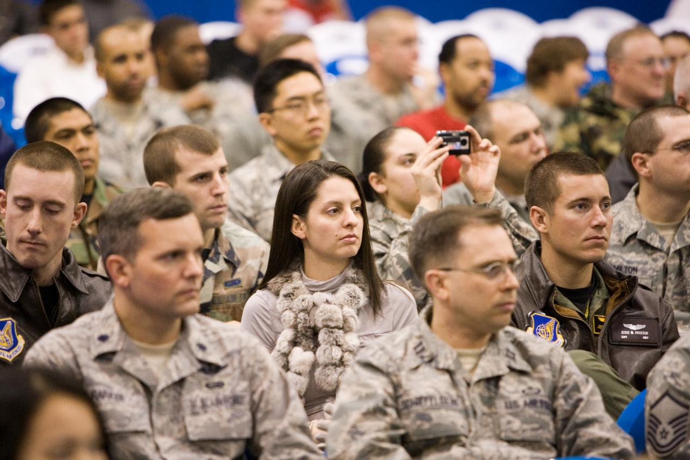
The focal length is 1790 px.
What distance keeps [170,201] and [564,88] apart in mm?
7358

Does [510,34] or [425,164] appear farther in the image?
[510,34]

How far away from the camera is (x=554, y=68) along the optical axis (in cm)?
1174

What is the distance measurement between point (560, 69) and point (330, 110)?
204 centimetres

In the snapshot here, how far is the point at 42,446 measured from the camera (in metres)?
3.66

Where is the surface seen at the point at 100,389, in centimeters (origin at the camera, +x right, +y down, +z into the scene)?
(-61, 40, 447)

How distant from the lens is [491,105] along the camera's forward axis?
911 centimetres

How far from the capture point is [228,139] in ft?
34.8

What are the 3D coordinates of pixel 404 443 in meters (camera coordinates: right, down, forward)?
(0.16, 0.56, 4.69)

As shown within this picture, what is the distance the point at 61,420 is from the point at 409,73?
8924 millimetres

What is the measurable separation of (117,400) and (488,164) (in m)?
3.24

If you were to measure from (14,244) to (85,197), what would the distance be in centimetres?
210

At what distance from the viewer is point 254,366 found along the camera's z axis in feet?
15.6

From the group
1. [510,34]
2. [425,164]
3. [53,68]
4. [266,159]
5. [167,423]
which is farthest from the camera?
[510,34]

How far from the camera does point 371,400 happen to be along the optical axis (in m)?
4.58

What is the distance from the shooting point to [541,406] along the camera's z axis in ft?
15.7

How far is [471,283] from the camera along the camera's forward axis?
4.78m

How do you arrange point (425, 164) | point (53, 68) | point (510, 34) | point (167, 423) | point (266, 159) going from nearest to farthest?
point (167, 423)
point (425, 164)
point (266, 159)
point (53, 68)
point (510, 34)

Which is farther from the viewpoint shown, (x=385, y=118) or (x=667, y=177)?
(x=385, y=118)

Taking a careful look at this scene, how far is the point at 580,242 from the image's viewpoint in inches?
249

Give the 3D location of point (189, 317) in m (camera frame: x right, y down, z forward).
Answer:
(-0.42, 0.24, 4.87)

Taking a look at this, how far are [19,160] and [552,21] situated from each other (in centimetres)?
1090

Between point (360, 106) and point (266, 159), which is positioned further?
point (360, 106)
